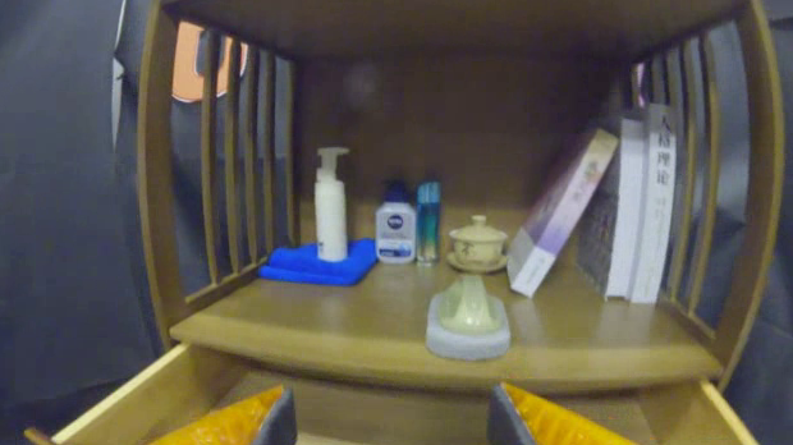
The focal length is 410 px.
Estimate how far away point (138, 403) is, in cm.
27.8
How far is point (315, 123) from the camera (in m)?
0.630
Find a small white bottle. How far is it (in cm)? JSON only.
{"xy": [329, 188], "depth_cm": 57.4}
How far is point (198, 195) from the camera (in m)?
1.003
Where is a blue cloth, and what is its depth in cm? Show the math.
Location: (296, 265)
Edges: (259, 272), (375, 260)
Apparent size = sqrt((375 - 259)^2 + (272 - 260)^2) = 117 px
Actual size: about 16.4 cm
Depth = focal length * actual size / apparent size = 410 * 16.4 / 117 = 57.5 cm
